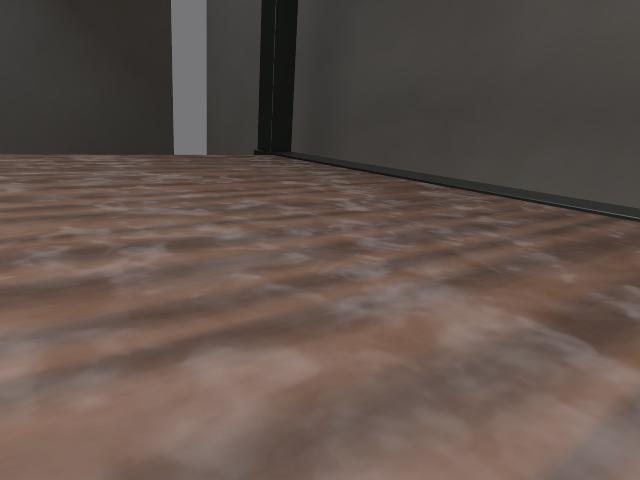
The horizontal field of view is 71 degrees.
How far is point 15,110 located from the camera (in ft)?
6.95

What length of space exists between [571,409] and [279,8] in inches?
40.13

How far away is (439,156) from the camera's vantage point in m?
1.08

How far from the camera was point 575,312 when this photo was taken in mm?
229

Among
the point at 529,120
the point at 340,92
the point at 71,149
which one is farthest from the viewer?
the point at 71,149

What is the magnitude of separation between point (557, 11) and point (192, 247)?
0.88 m

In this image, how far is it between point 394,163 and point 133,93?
1.81 m

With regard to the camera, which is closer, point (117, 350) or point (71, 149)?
point (117, 350)

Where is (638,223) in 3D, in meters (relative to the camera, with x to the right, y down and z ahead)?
(0.344, -0.018, 0.486)

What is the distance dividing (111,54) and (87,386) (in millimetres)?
2589

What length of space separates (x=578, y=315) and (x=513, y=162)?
31.35 inches

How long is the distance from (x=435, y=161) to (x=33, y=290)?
999 mm

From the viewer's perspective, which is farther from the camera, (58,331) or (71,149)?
(71,149)

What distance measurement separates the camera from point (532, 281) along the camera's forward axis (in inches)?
10.74

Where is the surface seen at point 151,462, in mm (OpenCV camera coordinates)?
(-43, 56, 114)

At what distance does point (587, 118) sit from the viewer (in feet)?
2.71

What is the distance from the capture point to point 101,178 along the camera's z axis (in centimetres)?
54.7

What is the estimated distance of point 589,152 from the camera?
83.2 cm

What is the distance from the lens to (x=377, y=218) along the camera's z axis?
0.42 m

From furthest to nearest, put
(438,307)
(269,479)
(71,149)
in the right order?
(71,149) → (438,307) → (269,479)

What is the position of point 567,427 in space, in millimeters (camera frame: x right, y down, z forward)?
(76, 58, 139)

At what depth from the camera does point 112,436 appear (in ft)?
0.40

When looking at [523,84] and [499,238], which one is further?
[523,84]
